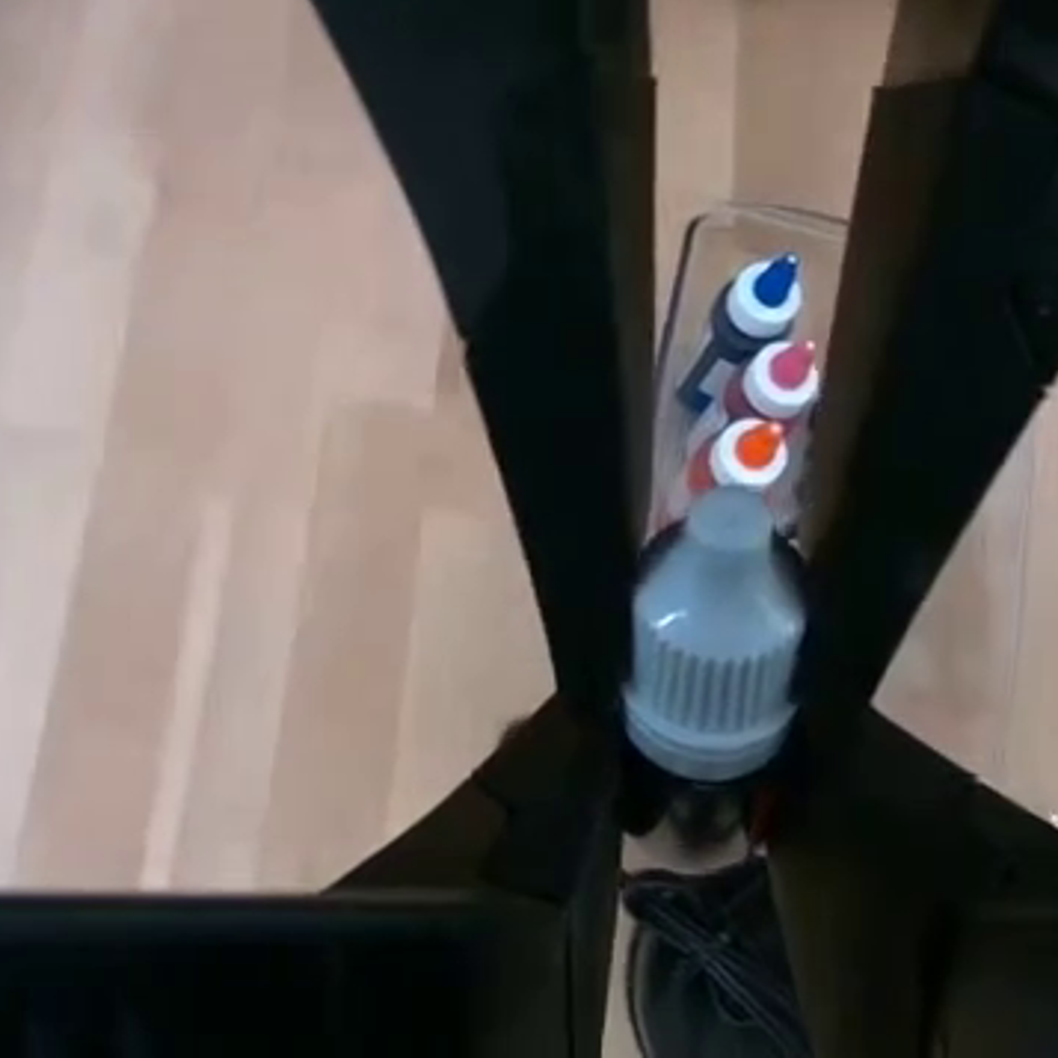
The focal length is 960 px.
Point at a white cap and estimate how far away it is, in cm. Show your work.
Position in the image: (715, 597)
Endpoints: (635, 628), (797, 642)
Span in pixels = sqrt((797 - 635)^2 + (642 - 628)^2) = 163 px
Real span: about 1.4 cm
Depth = focal length * real span / span in pixels = 960 * 1.4 / 163 = 8.2 cm
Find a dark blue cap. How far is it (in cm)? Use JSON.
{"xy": [774, 277], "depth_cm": 38.5}
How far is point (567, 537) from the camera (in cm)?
7.7
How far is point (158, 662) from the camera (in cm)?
40.4
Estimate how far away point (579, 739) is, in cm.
8.4
